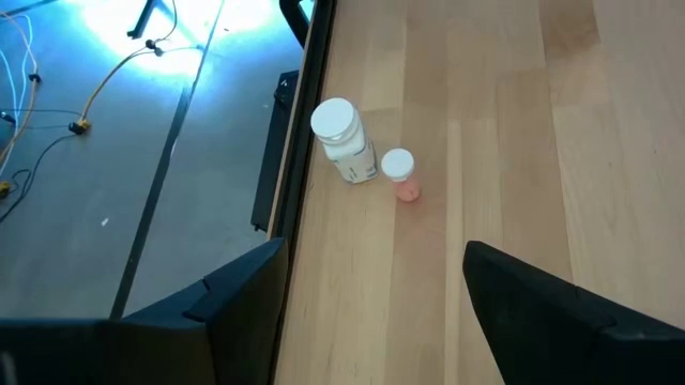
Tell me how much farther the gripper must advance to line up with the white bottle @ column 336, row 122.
19.6 cm

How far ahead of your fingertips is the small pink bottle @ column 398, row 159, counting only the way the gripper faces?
17.8 cm

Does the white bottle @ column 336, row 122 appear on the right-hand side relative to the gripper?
no

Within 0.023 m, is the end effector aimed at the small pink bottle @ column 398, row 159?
no

